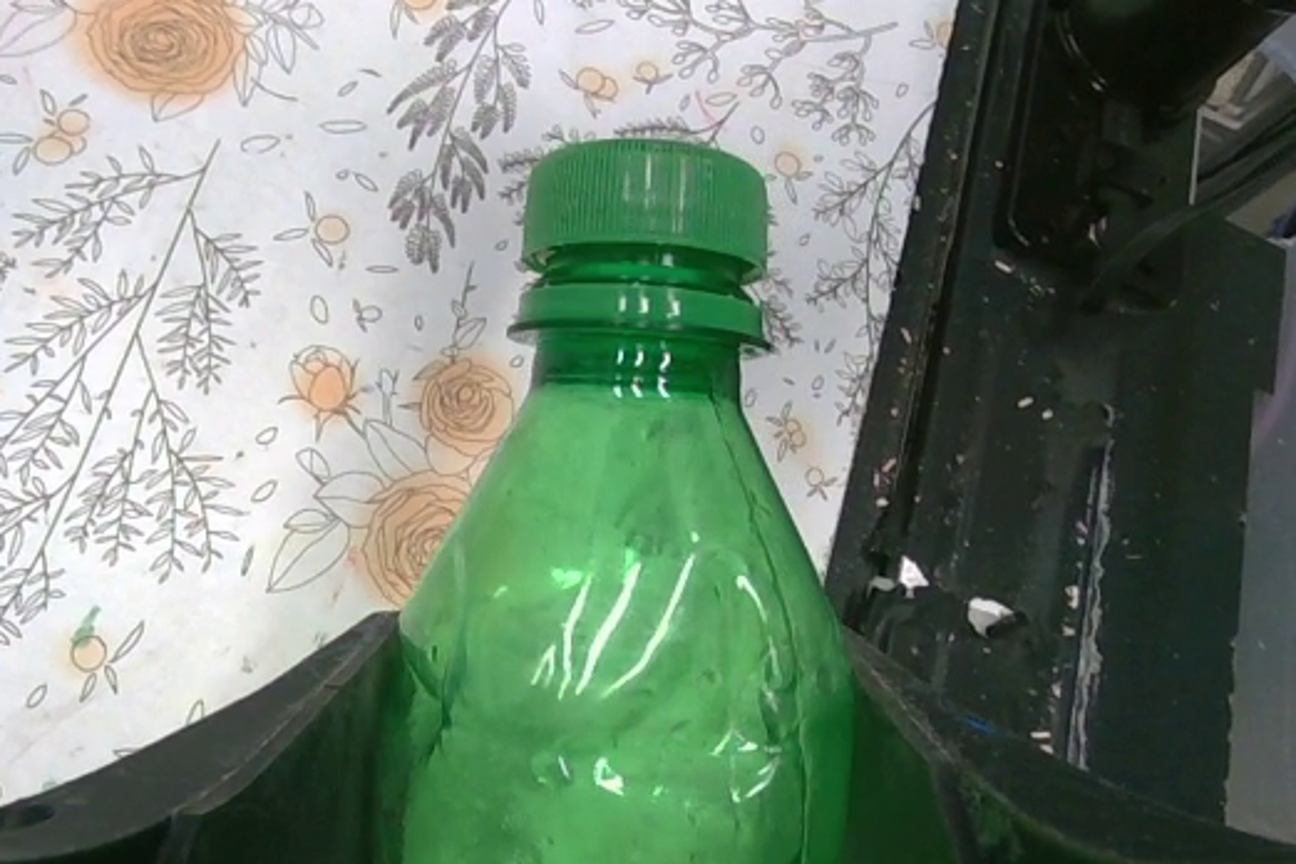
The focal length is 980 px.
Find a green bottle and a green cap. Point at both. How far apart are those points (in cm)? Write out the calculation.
Green bottle: pixel (616, 751), depth ~ 9.7 cm
Green cap: pixel (599, 192), depth ~ 10.7 cm
Offset in the image plane ~ 5.9 cm
Depth offset = 10.7 - 9.7 = 1.0 cm
Distance = sqrt(offset in the image plane**2 + depth offset**2) = sqrt(5.9**2 + 1.0**2) = 6.0 cm
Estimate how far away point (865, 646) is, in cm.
12.9
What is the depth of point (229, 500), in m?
0.252
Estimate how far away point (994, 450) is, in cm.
31.5
